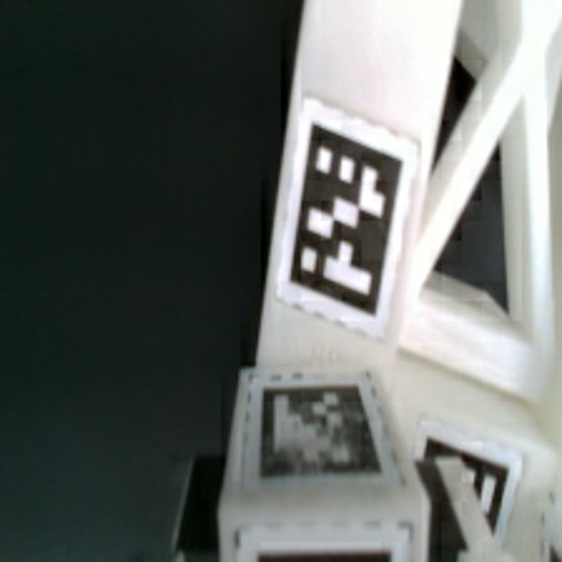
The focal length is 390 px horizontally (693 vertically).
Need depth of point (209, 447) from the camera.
The distance between the lens and point (209, 447) is 19.9 cm.
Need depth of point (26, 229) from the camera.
The distance between the lens and point (26, 229) is 18.7 cm.
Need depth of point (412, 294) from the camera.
The distance between the lens and point (412, 294) is 9.3 cm.
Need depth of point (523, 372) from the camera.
The distance between the lens and point (523, 372) is 9.5 cm.
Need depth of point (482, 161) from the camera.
The distance between the lens and point (482, 161) is 8.9 cm.
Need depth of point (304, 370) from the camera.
The distance between the lens and point (304, 370) is 8.7 cm.
